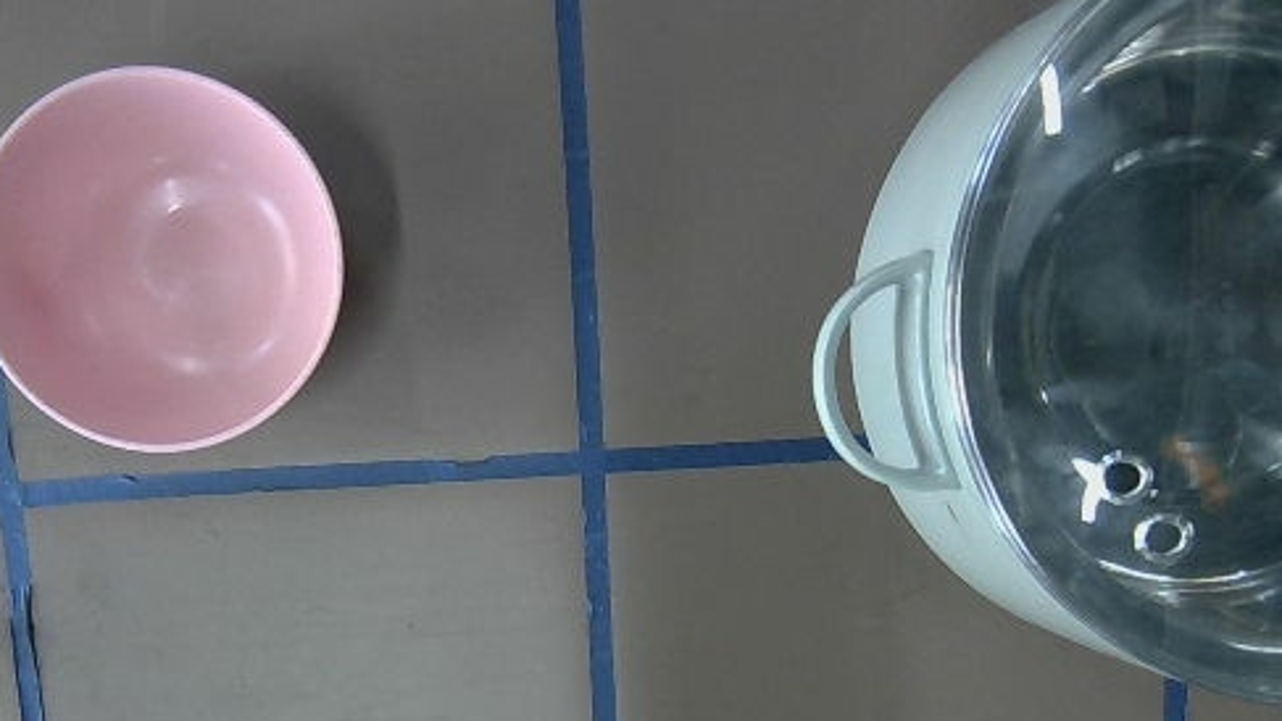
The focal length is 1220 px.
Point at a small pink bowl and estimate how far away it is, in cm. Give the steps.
Position in the image: (151, 219)
Edges: (153, 69), (153, 451)
Size in the image = 451 − 69 = 382 px
True size ≈ 13.3 cm
Distance from the camera = focal length × true size / size in the image = 1220 × 13.3 / 382 = 42.5 cm
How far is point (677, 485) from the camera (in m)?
0.497
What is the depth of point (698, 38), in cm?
47.2
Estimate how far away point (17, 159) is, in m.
0.432
